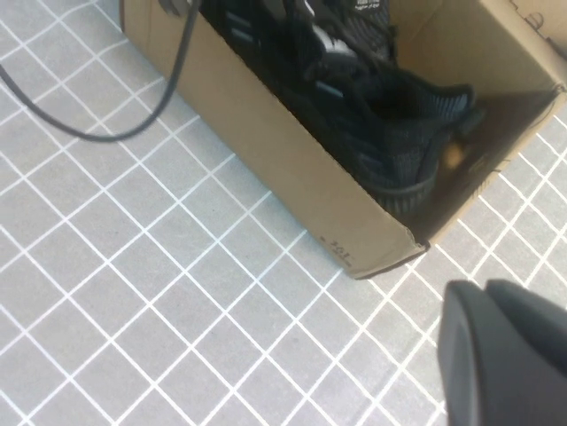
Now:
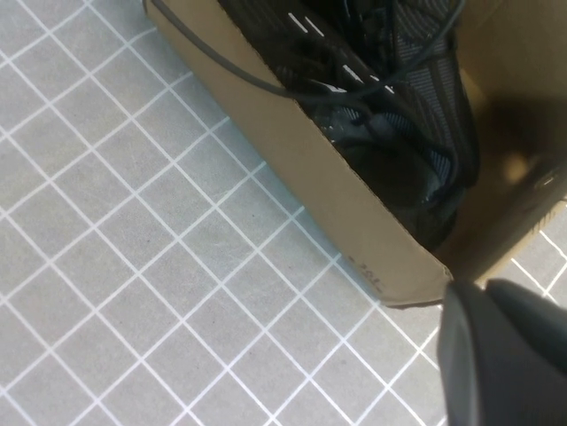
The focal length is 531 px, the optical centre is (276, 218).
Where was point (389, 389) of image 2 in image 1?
[337, 363]
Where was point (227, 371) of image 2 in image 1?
[191, 349]
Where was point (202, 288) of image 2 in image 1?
[167, 275]
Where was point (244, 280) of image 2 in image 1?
[206, 267]
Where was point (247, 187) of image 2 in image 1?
[208, 185]
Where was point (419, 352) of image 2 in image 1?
[362, 330]
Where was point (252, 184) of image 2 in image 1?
[212, 182]
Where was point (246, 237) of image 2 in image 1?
[207, 229]
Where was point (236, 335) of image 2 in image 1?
[199, 317]
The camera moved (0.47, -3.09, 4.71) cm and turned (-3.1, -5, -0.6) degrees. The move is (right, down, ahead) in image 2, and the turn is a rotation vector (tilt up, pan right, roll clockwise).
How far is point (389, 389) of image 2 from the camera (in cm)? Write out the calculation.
Match in image 1: (337, 363)
Lens distortion: small
Without the rotation = (337, 363) rotated by (3.1, 5, 0.6) degrees = (382, 335)
Shift in y = 335 − 389 = -54 px
Pixels from centre = 335 − 218 = 117 px
Depth = (focal length × move down − pixels from centre × move ahead) ÷ shift = (531 × (-3.09) − 117 × 4.71) ÷ (-54) = (-1640.79 − 551.07) ÷ (-54) = -2191.86 ÷ (-54) = 40.6 cm
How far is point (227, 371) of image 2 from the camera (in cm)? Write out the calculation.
Match in image 1: (191, 349)
Lens distortion: small
Without the rotation = (191, 349) rotated by (3.1, 5, 0.6) degrees = (238, 317)
Shift in y = 317 − 371 = -54 px
Pixels from centre = 317 − 218 = 99 px
Depth = (focal length × move down − pixels from centre × move ahead) ÷ shift = (531 × (-3.09) − 99 × 4.71) ÷ (-54) = (-1640.79 − 466.29) ÷ (-54) = -2107.08 ÷ (-54) = 39.0 cm
